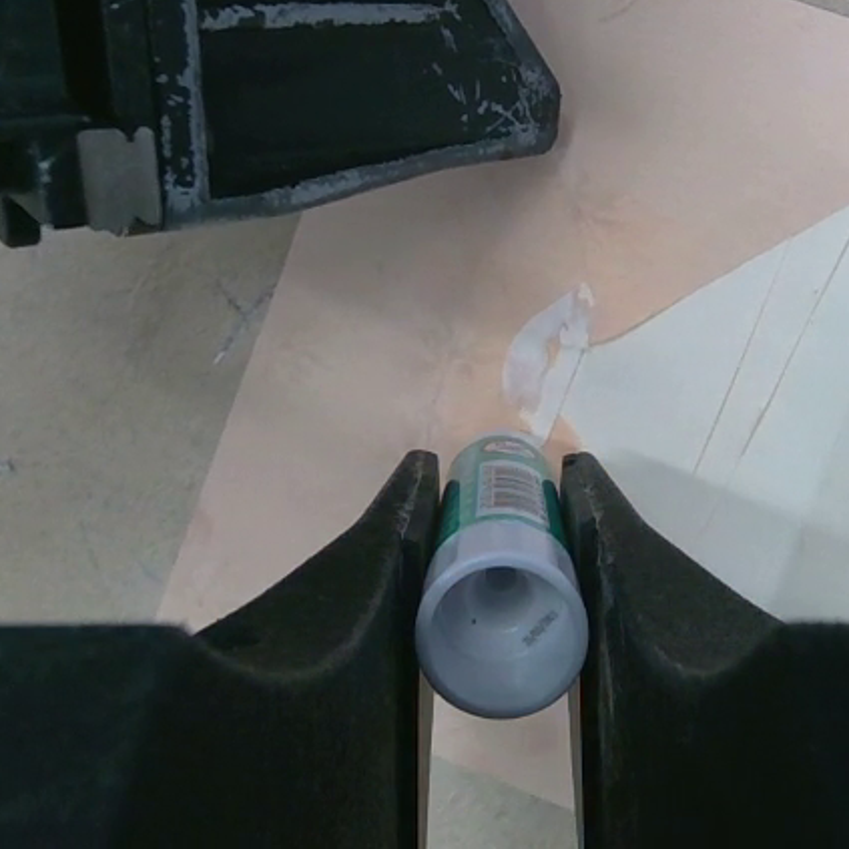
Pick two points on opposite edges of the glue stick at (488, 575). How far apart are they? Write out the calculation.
Physical span ≈ 1.7 cm
Edges: (426, 575), (575, 575)
Span in the image = 575 - 426 = 149 px
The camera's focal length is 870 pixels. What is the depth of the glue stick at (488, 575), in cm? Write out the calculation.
Depth = focal length * physical span / span in the image = 870 * 1.7 / 149 = 9.9 cm
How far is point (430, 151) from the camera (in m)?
0.136
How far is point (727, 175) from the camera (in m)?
0.163
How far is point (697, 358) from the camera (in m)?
0.165
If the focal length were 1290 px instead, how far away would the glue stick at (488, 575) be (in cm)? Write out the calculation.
Depth = focal length * physical span / span in the image = 1290 * 1.7 / 149 = 14.7 cm
